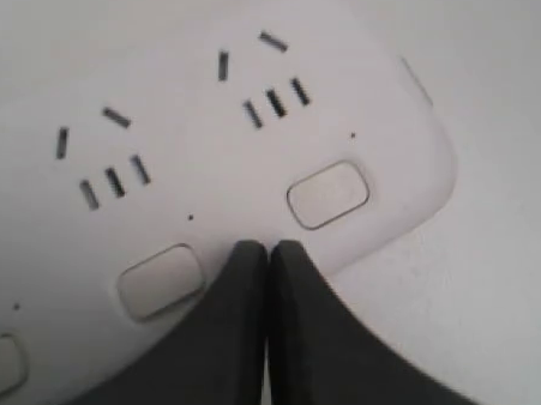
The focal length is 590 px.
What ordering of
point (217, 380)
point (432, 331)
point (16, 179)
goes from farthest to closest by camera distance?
point (432, 331) → point (16, 179) → point (217, 380)

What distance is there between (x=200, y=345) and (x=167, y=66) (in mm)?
78

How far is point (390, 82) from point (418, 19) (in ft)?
0.13

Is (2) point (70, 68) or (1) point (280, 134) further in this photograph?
(2) point (70, 68)

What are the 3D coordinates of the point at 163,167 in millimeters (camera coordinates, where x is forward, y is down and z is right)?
(131, -8, -24)

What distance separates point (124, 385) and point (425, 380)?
3.4 cm

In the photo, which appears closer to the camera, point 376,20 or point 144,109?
point 144,109

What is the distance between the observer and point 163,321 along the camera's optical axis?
0.13 m

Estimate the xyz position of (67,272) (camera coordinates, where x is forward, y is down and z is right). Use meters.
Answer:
(0.128, 0.015, -0.043)

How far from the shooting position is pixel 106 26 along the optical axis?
163mm

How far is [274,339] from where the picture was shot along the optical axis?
4.12 inches

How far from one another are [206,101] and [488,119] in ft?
0.26

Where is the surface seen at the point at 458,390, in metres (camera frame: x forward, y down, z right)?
(0.153, 0.046, 0.046)

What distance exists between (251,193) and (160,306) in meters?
0.03

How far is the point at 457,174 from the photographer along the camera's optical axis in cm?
15.9

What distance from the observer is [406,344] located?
0.15m

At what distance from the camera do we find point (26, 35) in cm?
16.3

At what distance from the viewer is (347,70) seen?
137mm

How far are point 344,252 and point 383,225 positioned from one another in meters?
0.01

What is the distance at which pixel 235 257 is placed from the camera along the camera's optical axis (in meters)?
0.11

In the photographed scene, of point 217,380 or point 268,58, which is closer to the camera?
point 217,380

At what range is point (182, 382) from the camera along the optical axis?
68mm

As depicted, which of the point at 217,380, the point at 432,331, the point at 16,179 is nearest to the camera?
the point at 217,380
